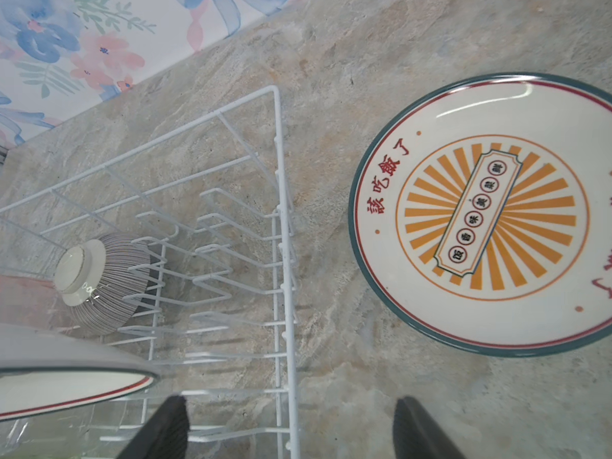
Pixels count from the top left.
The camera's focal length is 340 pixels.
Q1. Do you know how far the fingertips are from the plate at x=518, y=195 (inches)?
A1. 9.5 inches.

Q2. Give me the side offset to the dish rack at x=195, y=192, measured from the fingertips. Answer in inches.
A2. 4.6 inches to the left.

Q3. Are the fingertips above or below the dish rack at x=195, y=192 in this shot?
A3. Below.

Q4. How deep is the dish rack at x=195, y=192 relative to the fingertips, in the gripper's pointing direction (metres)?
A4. 0.347 metres.

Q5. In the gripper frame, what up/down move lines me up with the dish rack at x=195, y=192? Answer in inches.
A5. 3.3 inches down.

